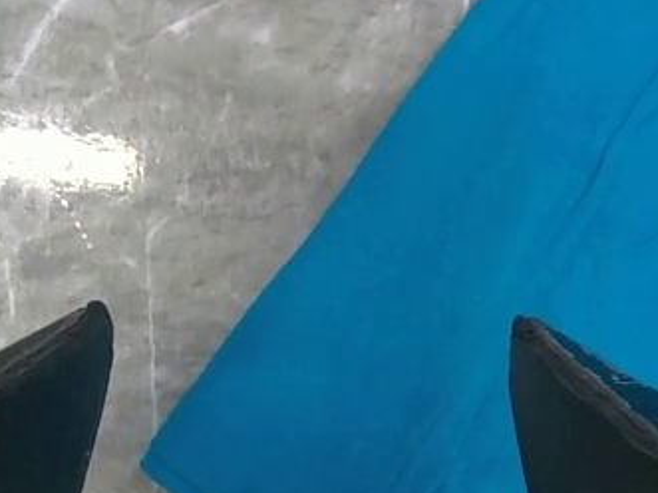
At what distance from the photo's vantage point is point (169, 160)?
28.3 cm

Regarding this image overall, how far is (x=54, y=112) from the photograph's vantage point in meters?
0.273

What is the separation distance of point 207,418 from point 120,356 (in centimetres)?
3.8

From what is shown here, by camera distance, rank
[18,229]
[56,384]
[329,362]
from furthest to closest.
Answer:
[329,362] → [18,229] → [56,384]

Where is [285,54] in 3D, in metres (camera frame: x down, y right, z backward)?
(-0.073, -0.017, -0.295)

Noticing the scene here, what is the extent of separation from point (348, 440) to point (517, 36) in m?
0.174

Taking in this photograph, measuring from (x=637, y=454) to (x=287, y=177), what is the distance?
0.723 feet

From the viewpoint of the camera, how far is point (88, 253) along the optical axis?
275 millimetres

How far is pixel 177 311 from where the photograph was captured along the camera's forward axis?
284 millimetres

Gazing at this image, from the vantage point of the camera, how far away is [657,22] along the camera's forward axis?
13.02 inches

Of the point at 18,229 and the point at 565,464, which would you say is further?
the point at 18,229

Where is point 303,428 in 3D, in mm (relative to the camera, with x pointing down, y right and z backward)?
(67, -10, -290)

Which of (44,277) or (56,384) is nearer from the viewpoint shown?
(56,384)

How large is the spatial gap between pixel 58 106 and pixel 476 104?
0.159m

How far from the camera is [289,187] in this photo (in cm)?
29.5

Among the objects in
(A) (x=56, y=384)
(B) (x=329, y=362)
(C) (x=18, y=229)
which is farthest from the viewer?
(B) (x=329, y=362)

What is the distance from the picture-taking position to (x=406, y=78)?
309mm

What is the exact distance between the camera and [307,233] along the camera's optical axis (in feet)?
0.974

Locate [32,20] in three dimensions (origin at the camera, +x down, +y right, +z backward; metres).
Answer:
(-0.079, -0.104, -0.271)

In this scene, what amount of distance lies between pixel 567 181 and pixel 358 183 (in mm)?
93

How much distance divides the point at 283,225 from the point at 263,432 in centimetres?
7.7

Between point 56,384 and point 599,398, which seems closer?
point 599,398

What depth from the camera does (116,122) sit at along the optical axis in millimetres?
279
